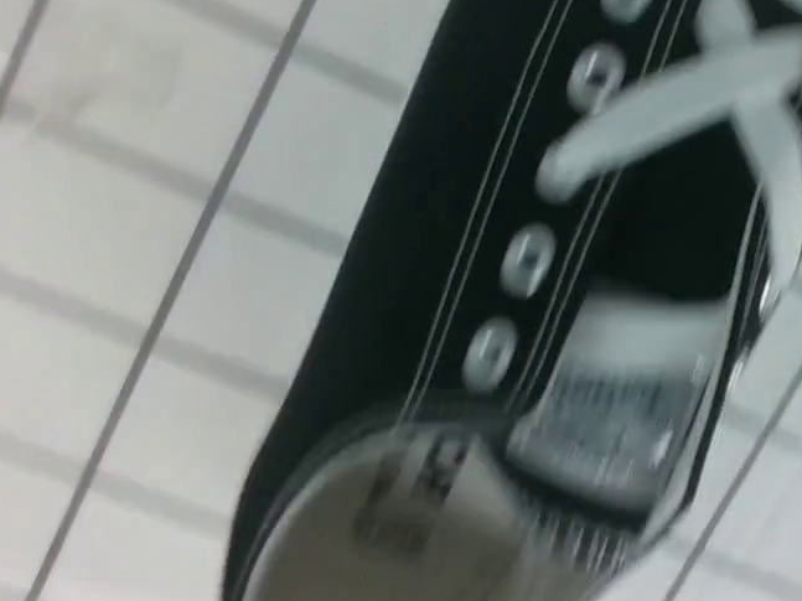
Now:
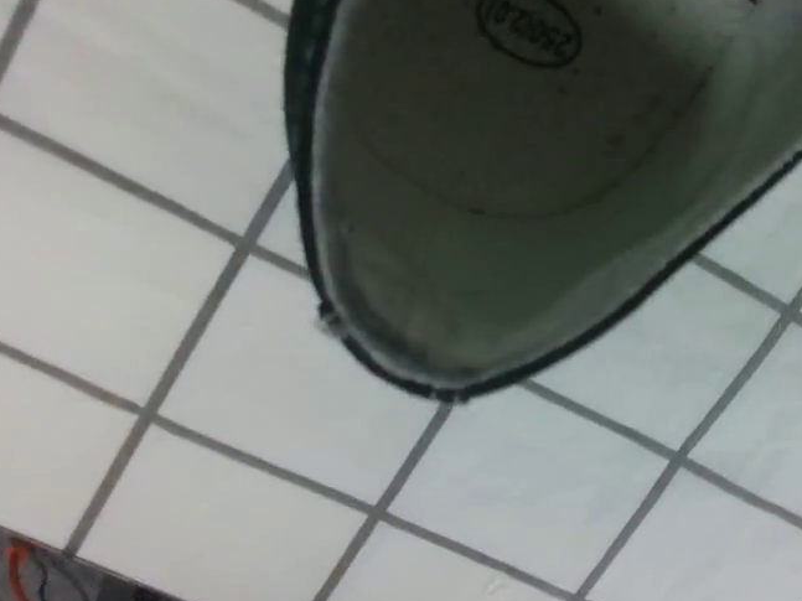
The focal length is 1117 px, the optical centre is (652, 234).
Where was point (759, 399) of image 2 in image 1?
out of view
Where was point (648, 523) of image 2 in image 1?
out of view
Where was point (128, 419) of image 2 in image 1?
out of view
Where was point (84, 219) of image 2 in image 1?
out of view
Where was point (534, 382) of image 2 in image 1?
out of view
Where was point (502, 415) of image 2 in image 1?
out of view
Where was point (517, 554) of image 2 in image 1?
out of view
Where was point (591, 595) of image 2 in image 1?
out of view
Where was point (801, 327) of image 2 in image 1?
out of view
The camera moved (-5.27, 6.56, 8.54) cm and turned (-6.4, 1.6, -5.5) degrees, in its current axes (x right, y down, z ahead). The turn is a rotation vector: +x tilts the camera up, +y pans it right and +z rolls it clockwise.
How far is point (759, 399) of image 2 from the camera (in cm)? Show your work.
Match in image 1: out of view, so can't triangulate
Estimated depth ≈ 23.1 cm
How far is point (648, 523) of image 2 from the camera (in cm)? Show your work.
Match in image 1: out of view, so can't triangulate
Estimated depth ≈ 24.0 cm
